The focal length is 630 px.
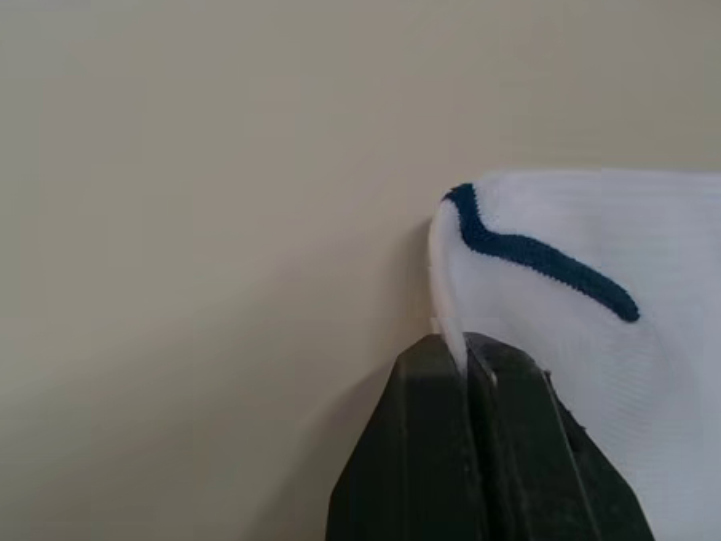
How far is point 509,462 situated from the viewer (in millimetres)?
63

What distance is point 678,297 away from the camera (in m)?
0.123

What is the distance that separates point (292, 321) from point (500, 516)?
5.3cm

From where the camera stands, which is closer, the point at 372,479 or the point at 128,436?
the point at 372,479

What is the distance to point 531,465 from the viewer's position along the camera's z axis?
0.206ft

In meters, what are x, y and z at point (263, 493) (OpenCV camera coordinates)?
(-0.013, 0.031, 0.088)

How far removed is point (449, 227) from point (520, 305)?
0.018m

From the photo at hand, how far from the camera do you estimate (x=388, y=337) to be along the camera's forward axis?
0.105 m

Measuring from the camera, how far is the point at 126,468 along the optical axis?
86 millimetres

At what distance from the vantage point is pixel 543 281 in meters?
0.110

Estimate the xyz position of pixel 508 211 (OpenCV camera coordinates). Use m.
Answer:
(0.027, -0.011, 0.116)

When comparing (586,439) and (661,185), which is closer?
(586,439)

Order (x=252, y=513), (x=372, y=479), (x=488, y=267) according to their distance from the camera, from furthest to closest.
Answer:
(x=488, y=267), (x=252, y=513), (x=372, y=479)

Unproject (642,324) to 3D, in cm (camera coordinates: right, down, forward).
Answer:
(5.2, 1.0, 11.5)

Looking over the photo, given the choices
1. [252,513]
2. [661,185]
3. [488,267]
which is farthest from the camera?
[661,185]

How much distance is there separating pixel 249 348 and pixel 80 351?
0.024m

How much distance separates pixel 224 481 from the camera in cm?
8.8

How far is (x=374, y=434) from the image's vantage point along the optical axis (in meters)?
0.069

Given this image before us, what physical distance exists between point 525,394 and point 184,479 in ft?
0.155

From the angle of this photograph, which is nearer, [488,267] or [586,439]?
[586,439]

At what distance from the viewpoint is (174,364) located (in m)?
0.096
